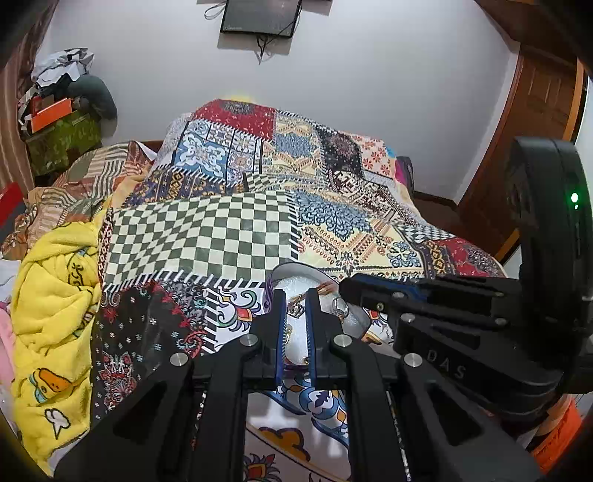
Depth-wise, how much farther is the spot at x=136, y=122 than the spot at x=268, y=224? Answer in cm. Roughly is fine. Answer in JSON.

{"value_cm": 82}

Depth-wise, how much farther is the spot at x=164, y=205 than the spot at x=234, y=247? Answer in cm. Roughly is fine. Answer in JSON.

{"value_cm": 4}

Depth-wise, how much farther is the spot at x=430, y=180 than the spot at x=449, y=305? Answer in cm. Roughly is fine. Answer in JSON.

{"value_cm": 163}

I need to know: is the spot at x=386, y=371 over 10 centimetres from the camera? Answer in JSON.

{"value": false}

